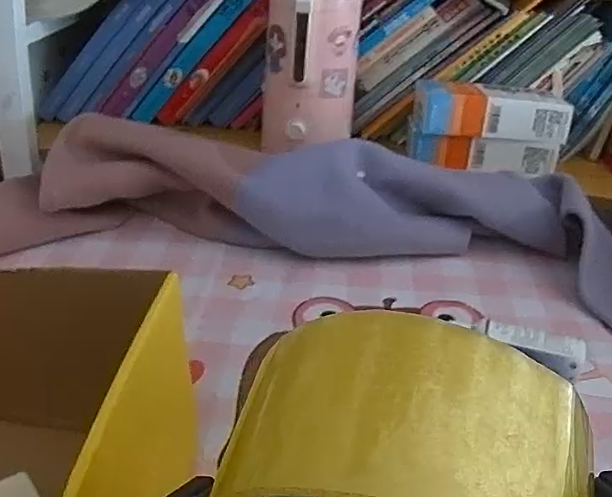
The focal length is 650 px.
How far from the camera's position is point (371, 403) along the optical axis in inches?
4.37

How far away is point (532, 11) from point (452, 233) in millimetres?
259

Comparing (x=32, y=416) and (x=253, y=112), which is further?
(x=253, y=112)

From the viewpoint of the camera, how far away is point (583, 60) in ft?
1.97

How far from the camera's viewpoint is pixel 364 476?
100mm

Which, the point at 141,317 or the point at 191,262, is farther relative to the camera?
the point at 191,262

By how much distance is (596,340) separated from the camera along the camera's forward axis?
17.74 inches

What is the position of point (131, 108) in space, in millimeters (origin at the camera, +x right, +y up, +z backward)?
(-193, 154, -679)

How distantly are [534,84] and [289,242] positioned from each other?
30.7cm

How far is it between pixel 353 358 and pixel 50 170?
0.47 meters

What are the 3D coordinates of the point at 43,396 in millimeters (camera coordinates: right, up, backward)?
(-154, -80, -346)

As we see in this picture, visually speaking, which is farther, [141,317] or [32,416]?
[32,416]

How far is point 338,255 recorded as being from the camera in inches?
20.97

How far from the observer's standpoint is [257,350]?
436 millimetres

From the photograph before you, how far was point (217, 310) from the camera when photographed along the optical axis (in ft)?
1.56

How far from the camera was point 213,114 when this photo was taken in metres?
0.67

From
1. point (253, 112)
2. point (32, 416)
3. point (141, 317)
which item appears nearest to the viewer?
point (141, 317)

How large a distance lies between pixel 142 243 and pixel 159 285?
0.27m

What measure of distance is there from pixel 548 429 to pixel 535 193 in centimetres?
46.5

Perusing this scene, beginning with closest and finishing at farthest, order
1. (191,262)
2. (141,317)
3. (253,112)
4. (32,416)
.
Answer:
(141,317), (32,416), (191,262), (253,112)

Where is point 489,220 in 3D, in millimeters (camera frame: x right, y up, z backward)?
(156, 26, -538)

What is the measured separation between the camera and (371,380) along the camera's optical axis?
0.378 feet
